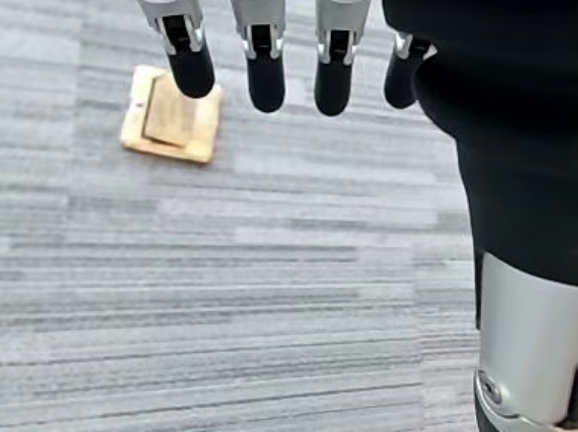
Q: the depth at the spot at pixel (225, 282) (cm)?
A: Approximately 59.9 cm.
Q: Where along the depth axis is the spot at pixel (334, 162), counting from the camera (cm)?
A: Approximately 67.7 cm.
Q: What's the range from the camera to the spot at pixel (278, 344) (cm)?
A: 60.3 cm, roughly.
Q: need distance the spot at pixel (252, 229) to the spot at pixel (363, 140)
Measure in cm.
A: Close to 21.9 cm.
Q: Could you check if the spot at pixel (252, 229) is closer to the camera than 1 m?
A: Yes.
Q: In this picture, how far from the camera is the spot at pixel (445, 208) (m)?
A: 0.715 m or so.
